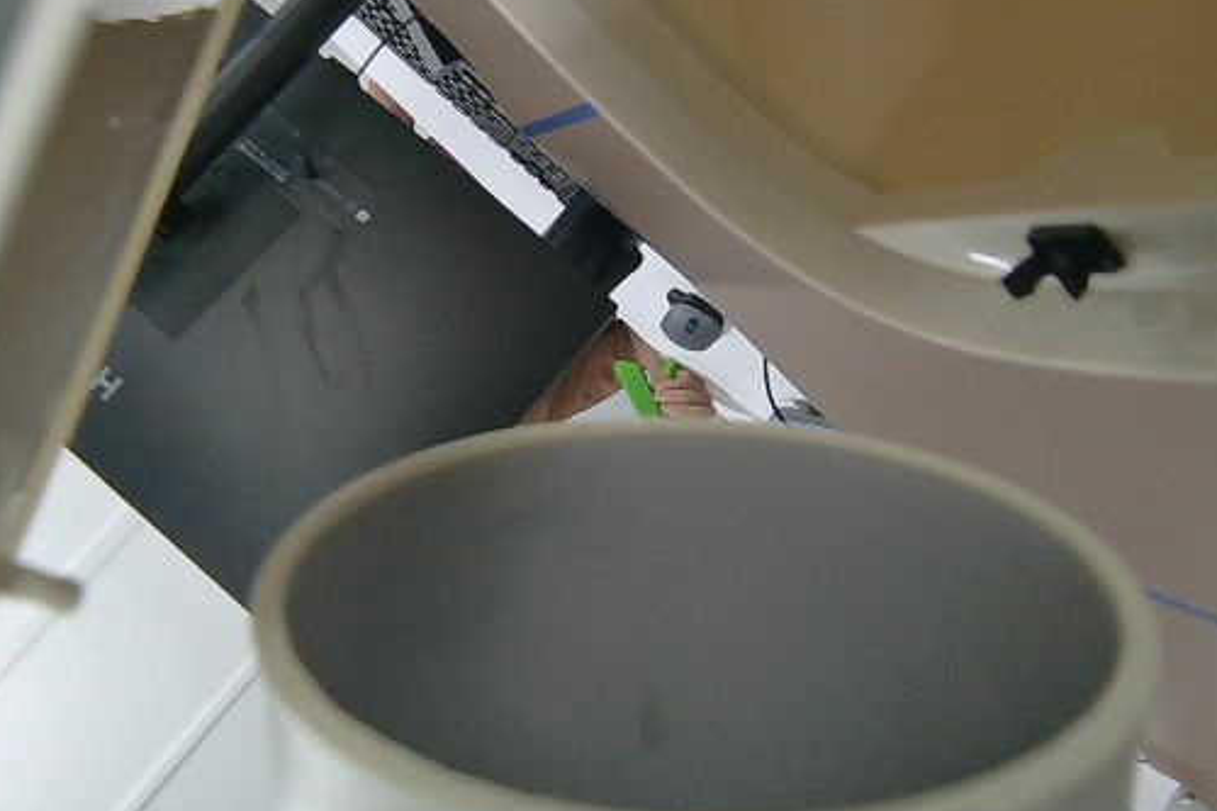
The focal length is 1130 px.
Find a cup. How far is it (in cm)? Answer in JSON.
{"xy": [673, 658], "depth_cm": 14.9}
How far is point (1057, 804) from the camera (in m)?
0.086
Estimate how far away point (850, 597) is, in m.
0.143
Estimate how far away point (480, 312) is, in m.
0.784
